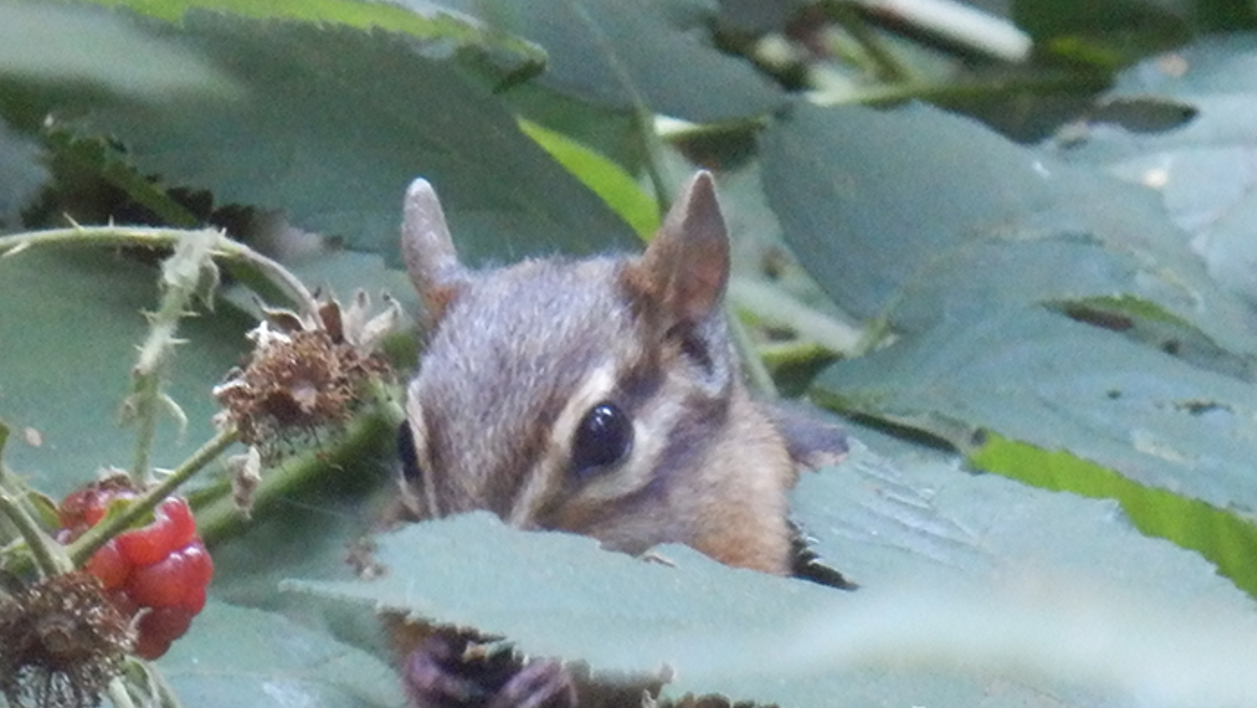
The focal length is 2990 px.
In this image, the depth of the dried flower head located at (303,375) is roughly 24cm.
